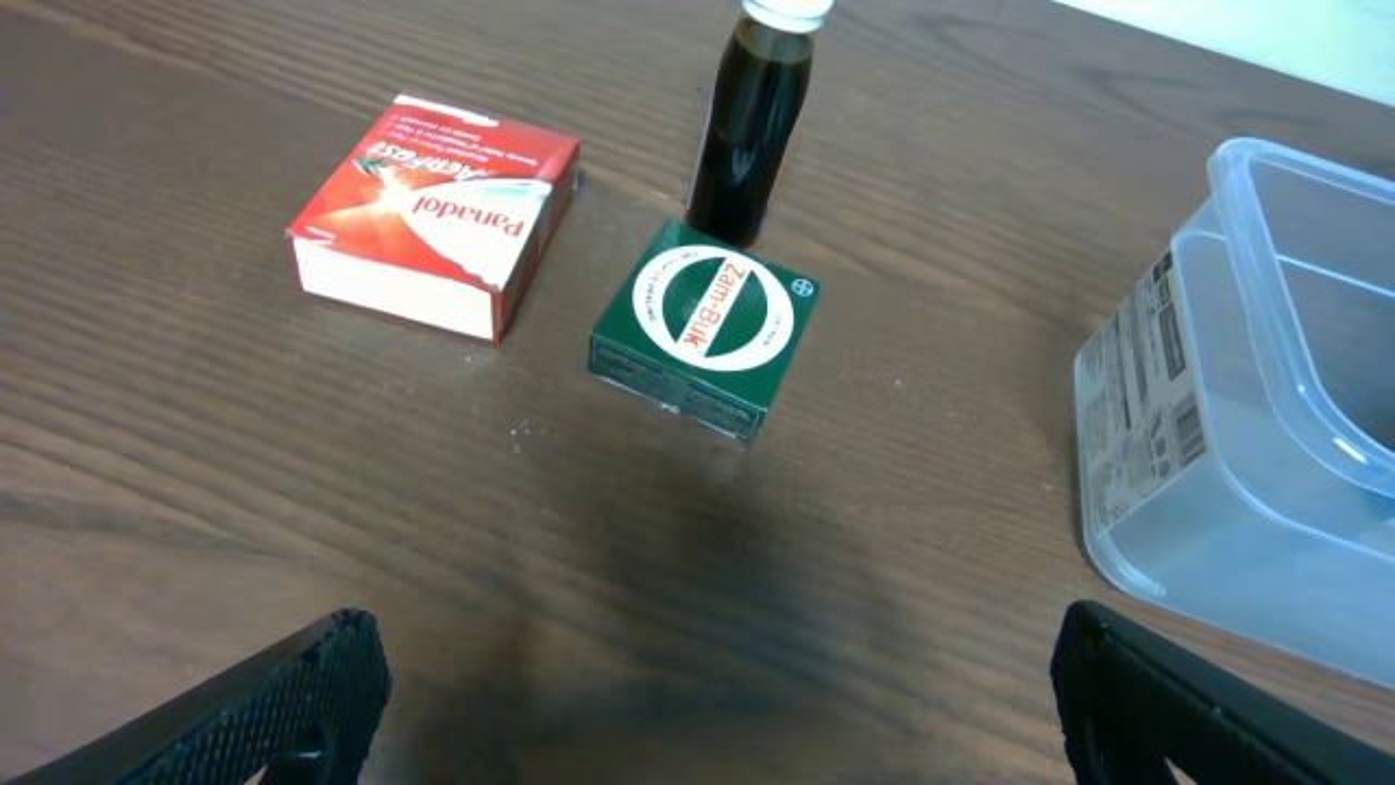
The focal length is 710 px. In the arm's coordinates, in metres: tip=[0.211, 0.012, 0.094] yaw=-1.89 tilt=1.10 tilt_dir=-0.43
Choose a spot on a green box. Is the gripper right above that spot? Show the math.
Green box: at (700, 328)
Going straight down, the gripper lands at: (614, 767)
Error right in the picture ≈ 0.016 m
Error up in the picture ≈ 0.129 m
Picture right, in the arm's axes = (cos(yaw), sin(yaw)) = (cos(-1.89), sin(-1.89)) = (-0.314, -0.949)
Picture up, in the arm's axes = (-sin(yaw), cos(yaw)) = (0.949, -0.314)
Move = error right * picture right + error up * picture up = 0.016 * (-0.314, -0.949) + 0.129 * (0.949, -0.314) = (0.117, -0.056) m
Goal = tip + move = (0.211, 0.012) + (0.117, -0.056) = (0.328, -0.044) m
Length of the move = sqrt(0.117^2 + (-0.056)^2) = 0.130 m
Lined up (within 0.02 m)? 0.130 >= 0.02, so no
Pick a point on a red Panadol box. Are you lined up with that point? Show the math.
Red Panadol box: at (423, 227)
Going straight down, the gripper lands at: (614, 767)
Error right in the picture ≈ -0.078 m
Error up in the picture ≈ 0.153 m
Picture right, in the arm's axes = (cos(yaw), sin(yaw)) = (cos(-1.89), sin(-1.89)) = (-0.314, -0.949)
Picture up, in the arm's axes = (-sin(yaw), cos(yaw)) = (0.949, -0.314)
Move = error right * picture right + error up * picture up = -0.078 * (-0.314, -0.949) + 0.153 * (0.949, -0.314) = (0.170, 0.026) m
Goal = tip + move = (0.211, 0.012) + (0.170, 0.026) = (0.381, 0.038) m
Length of the move = sqrt(0.170^2 + 0.026^2) = 0.172 m
Lined up (within 0.02 m)? 0.172 >= 0.02, so no
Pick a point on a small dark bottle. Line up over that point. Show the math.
Small dark bottle: at (763, 77)
Going straight down, the gripper lands at: (614, 767)
Error right in the picture ≈ 0.027 m
Error up in the picture ≈ 0.196 m
Picture right, in the arm's axes = (cos(yaw), sin(yaw)) = (cos(-1.89), sin(-1.89)) = (-0.314, -0.949)
Picture up, in the arm's axes = (-sin(yaw), cos(yaw)) = (0.949, -0.314)
Move = error right * picture right + error up * picture up = 0.027 * (-0.314, -0.949) + 0.196 * (0.949, -0.314) = (0.178, -0.087) m
Goal = tip + move = (0.211, 0.012) + (0.178, -0.087) = (0.389, -0.075) m
Length of the move = sqrt(0.178^2 + (-0.087)^2) = 0.198 m
Lined up before moving (within 0.02 m)? 0.198 >= 0.02, so no
